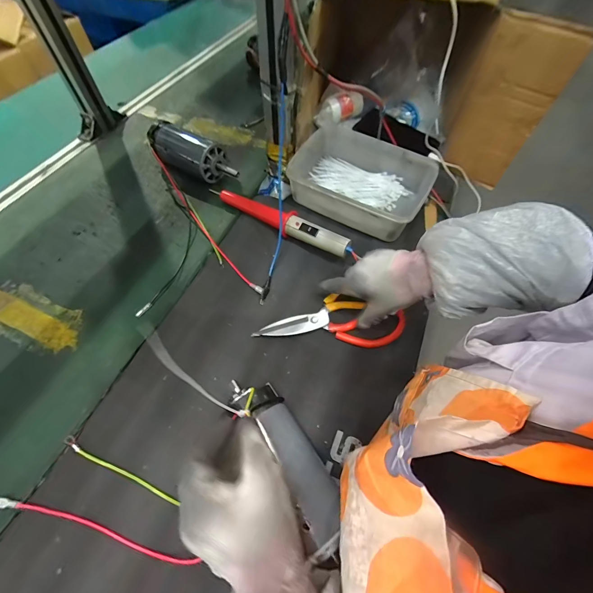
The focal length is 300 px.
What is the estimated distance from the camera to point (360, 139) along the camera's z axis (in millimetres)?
526

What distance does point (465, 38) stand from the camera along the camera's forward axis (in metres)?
0.49

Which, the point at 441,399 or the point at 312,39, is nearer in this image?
the point at 441,399

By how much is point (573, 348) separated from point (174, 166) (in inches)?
24.68

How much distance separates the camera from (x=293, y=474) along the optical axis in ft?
0.87

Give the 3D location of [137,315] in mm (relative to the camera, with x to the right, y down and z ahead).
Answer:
(-222, 26, 413)

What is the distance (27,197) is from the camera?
548 mm

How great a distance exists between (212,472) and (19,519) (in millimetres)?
249

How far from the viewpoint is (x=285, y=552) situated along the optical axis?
199mm

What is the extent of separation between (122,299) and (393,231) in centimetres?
42.2

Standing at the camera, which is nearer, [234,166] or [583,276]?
[583,276]

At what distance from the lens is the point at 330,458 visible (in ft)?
1.11

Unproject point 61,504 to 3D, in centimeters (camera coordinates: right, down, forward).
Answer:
(-24.2, 21.4, 30.7)

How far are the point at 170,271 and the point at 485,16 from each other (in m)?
0.60

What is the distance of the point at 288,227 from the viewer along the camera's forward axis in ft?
1.53

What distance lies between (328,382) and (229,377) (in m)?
0.13

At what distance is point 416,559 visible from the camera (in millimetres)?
161

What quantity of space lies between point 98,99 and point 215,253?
0.46m

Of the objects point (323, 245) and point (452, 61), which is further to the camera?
point (452, 61)

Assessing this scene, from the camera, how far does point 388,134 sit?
50.8 cm

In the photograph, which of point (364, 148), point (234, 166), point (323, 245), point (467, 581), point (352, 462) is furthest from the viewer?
point (234, 166)

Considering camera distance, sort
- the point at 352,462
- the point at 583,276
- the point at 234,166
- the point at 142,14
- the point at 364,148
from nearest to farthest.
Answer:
the point at 352,462, the point at 583,276, the point at 364,148, the point at 234,166, the point at 142,14

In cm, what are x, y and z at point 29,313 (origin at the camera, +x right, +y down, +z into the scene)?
(-38.6, 2.4, 42.9)
